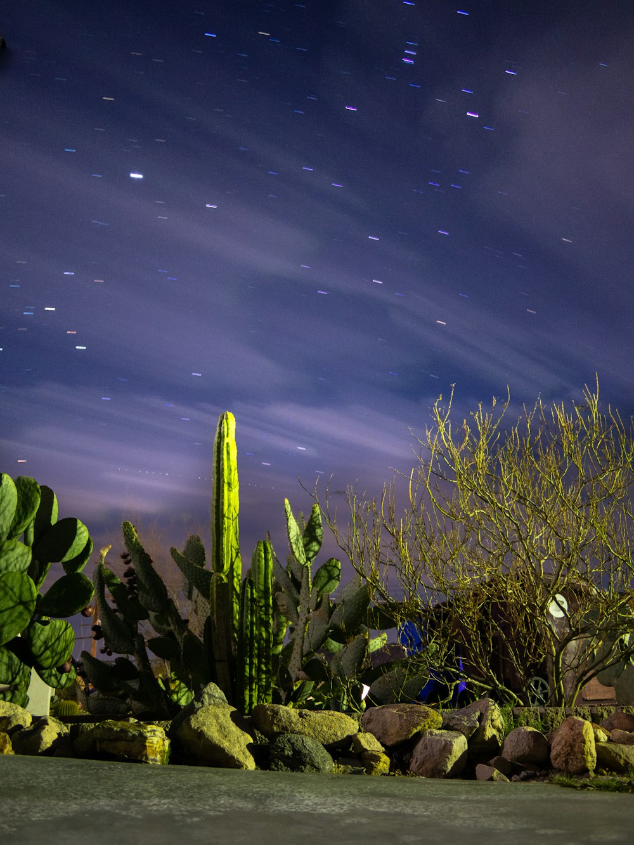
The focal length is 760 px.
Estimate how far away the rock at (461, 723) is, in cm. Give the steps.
Edge pixels: (442, 723), (479, 723)
Real size ≈ 25.8 cm
Size in pixels = 479 − 442 = 37 px
Depth = focal length × real size ÷ size in pixels = 760 × 25.8 ÷ 37 = 529.9 cm
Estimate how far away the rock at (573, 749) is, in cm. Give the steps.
Edge pixels: (572, 716), (572, 774)
Real size ≈ 36.3 cm
Size in pixels = 774 − 716 = 58 px
Depth = focal length × real size ÷ size in pixels = 760 × 36.3 ÷ 58 = 475.7 cm
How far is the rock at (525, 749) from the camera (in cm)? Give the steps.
Edge pixels: (502, 747), (549, 747)
Real size ≈ 31.0 cm
Size in pixels = 549 − 502 = 47 px
Depth = focal length × real size ÷ size in pixels = 760 × 31.0 ÷ 47 = 501.3 cm
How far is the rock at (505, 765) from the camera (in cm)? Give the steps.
Edge pixels: (492, 758), (515, 774)
Real size ≈ 18.3 cm
Size in pixels = √((515 − 492)² + (774 − 758)²) = 28 px
Depth = focal length × real size ÷ size in pixels = 760 × 18.3 ÷ 28 = 496.7 cm
